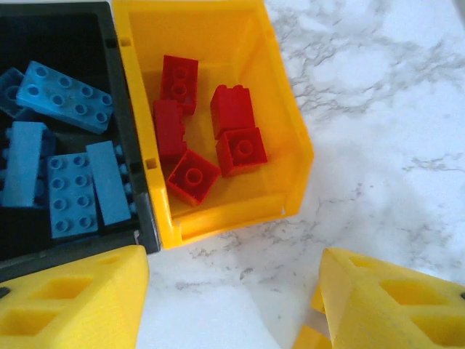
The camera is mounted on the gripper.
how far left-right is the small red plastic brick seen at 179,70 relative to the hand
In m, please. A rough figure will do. Left 0.05 meters
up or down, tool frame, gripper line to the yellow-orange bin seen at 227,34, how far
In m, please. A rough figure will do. Up 0.06 meters
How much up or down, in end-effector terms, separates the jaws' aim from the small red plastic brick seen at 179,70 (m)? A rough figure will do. Up 0.03 meters
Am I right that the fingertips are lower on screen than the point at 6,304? No
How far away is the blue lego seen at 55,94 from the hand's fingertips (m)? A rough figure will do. 0.20 meters
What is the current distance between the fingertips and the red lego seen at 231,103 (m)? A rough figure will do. 0.18 meters
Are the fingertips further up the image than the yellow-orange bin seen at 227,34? No
